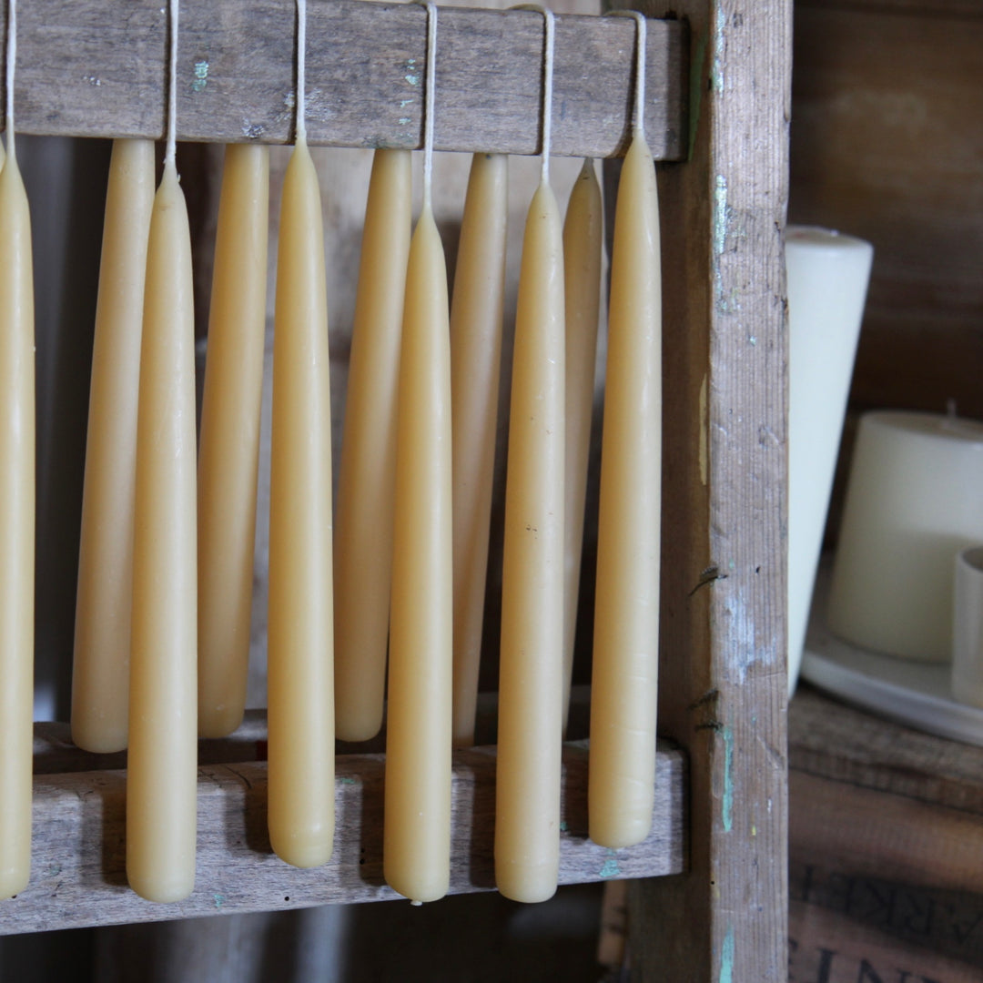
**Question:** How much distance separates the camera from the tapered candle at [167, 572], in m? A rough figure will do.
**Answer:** It's roughly 0.52 meters from the lens.

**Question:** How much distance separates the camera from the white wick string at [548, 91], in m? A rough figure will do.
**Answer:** It's roughly 0.54 meters from the lens.

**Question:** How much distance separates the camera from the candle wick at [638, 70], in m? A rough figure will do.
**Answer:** It's roughly 0.55 meters from the lens.

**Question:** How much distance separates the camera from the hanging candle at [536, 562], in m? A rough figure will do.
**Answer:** It's roughly 0.54 meters from the lens.

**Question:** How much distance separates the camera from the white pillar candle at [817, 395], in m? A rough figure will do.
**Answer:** It's roughly 0.69 meters from the lens.

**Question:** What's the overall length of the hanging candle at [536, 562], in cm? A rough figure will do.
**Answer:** About 29 centimeters.

